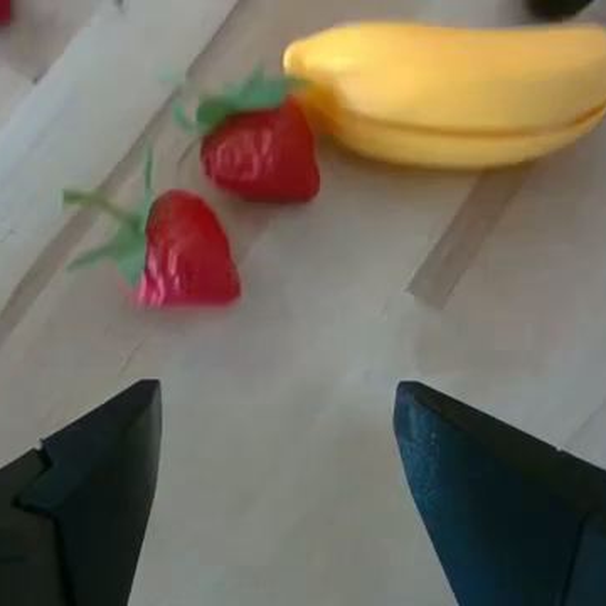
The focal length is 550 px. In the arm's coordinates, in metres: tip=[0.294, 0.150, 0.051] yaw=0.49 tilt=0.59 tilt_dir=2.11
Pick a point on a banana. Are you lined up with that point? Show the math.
Banana: pixel (445, 98)
Where the gripper would land: (272, 414)
Gap right in the picture: about 0.045 m
Gap up in the picture: about 0.077 m
Picture right, in the arm's axes = (cos(yaw), sin(yaw)) = (cos(0.49), sin(0.49)) = (0.882, 0.471)
Picture up, in the arm's axes = (-sin(yaw), cos(yaw)) = (-0.471, 0.882)
Move = gap right * picture right + gap up * picture up = 0.045 * (0.882, 0.471) + 0.077 * (-0.471, 0.882) = (0.003, 0.089) m
New position = tip + move = (0.294, 0.150) + (0.003, 0.089) = (0.297, 0.239) m
Distance to move = sqrt(0.003^2 + 0.089^2) = 0.089 m
Lined up (within 0.02 m)? 0.089 >= 0.02, so no
